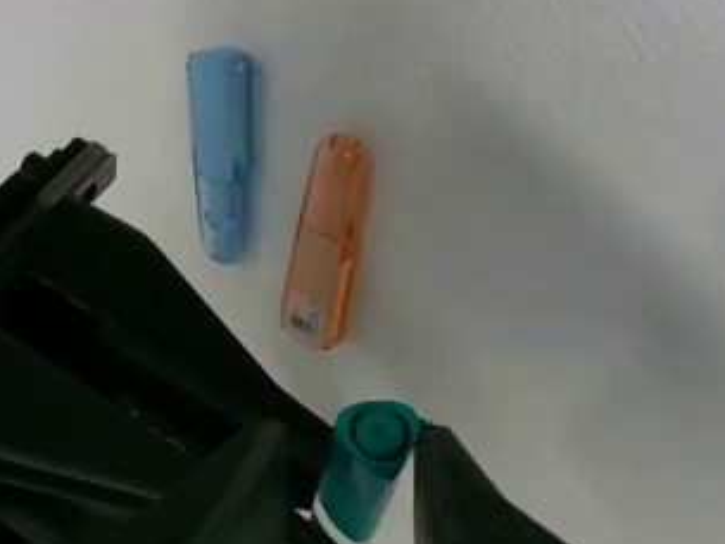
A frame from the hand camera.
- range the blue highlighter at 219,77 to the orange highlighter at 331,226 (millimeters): 69
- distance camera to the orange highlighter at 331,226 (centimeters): 33.9
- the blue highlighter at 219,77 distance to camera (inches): 13.4
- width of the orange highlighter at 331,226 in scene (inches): 1.0
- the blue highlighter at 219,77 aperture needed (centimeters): 2.4
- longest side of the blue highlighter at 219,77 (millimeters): 84
